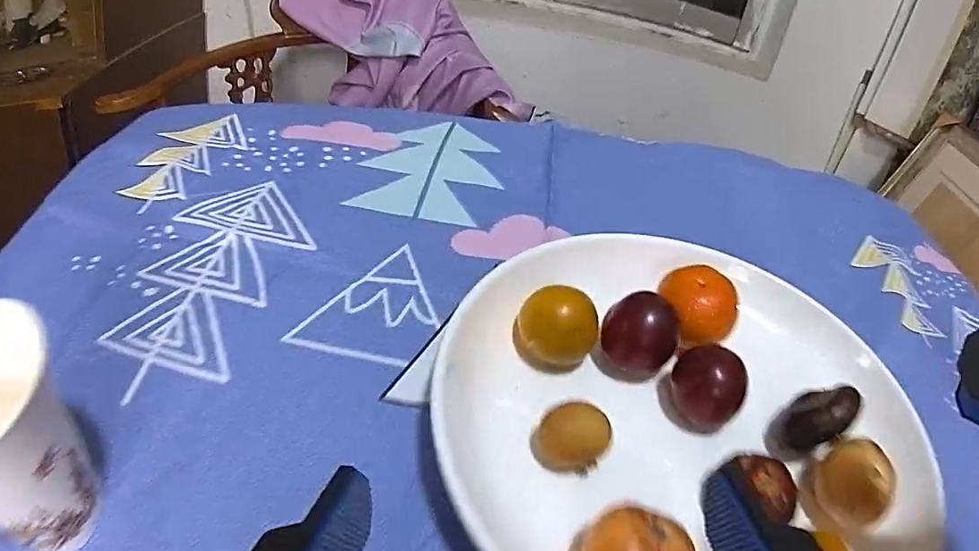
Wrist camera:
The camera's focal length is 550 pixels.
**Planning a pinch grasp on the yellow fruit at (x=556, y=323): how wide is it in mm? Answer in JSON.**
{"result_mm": 40}

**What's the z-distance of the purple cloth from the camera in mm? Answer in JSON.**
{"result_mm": 829}

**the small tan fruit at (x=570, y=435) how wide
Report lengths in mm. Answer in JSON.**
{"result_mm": 29}

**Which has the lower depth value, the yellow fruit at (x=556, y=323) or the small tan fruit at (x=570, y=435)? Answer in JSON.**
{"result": "small tan fruit"}

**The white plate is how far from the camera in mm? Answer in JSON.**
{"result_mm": 200}

